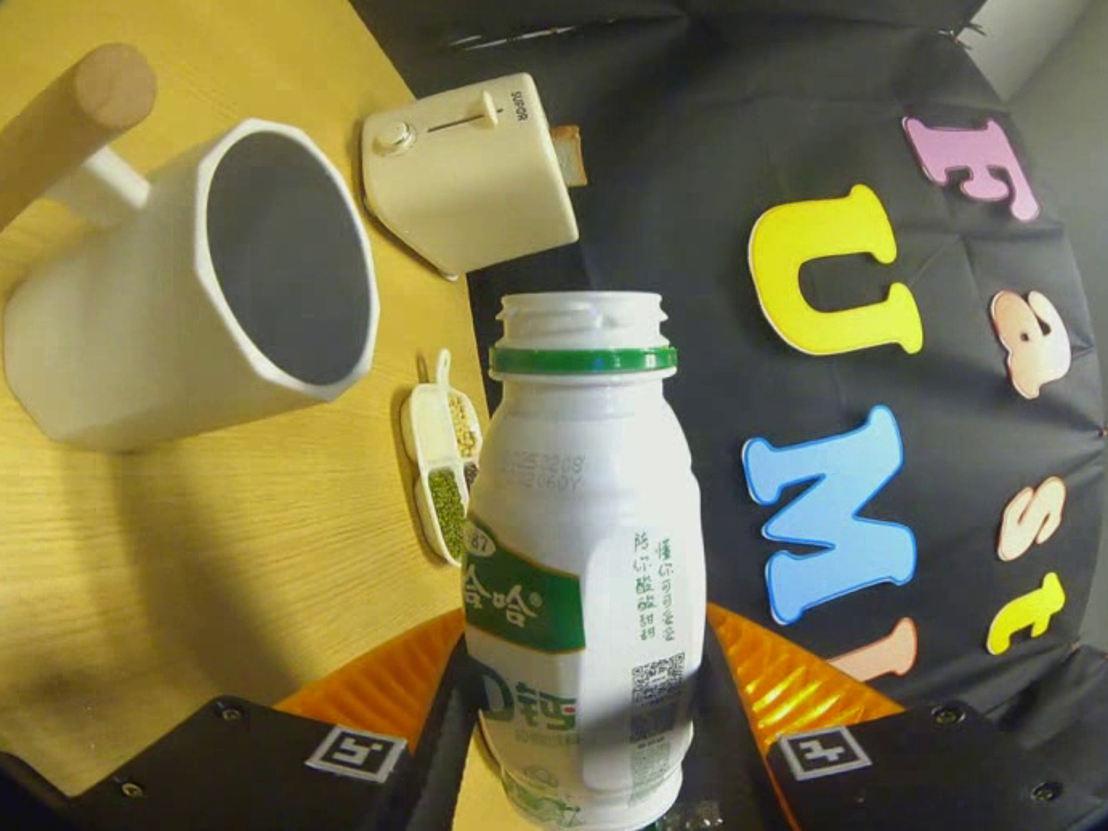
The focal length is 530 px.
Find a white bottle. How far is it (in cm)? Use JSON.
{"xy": [587, 547], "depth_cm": 9.6}
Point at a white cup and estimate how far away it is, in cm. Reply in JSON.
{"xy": [194, 326], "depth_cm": 10.1}
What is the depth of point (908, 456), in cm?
82.5
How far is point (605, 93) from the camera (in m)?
0.912
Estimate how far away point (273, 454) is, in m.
0.264
